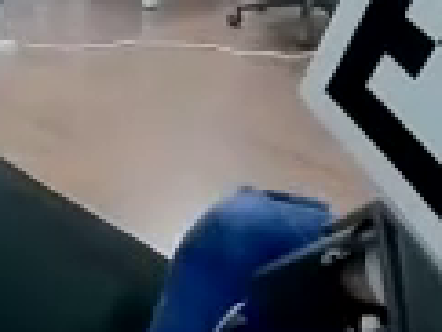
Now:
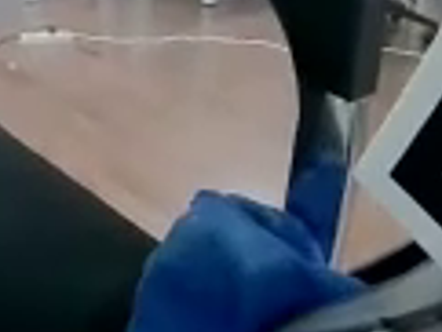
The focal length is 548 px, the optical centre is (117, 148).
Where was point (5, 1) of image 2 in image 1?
out of view
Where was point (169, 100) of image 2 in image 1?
[124, 108]
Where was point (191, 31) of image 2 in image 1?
[135, 35]
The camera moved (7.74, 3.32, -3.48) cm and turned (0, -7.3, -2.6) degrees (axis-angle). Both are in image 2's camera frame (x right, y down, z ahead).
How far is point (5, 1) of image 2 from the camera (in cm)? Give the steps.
In image 1: out of view, so can't triangulate
Depth by eye ≈ 265.7 cm
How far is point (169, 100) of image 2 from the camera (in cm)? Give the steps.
In image 1: (124, 108)
Lens distortion: small
Without the rotation = (124, 108) rotated by (0, 7.3, 2.6) degrees = (196, 110)
Parallax in x = 196 - 169 = 27 px
Pixels from centre = 196 - 117 = 79 px
Depth = (focal length × move right - pixels from centre × move ahead) / parallax = (548 × 7.74 - 79 × (-3.48)) / 27 = (4241.52 - (-274.92)) / 27 = 4516.44 / 27 = 167.3 cm
